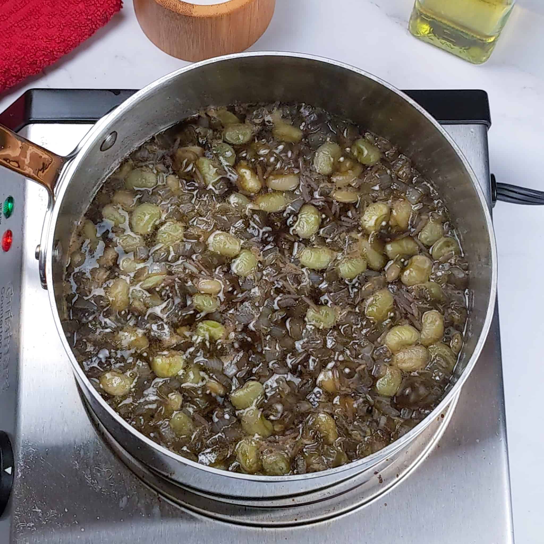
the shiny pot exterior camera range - 508 millimetres
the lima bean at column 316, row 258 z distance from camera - 491 millimetres
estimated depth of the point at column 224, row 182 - 509 millimetres
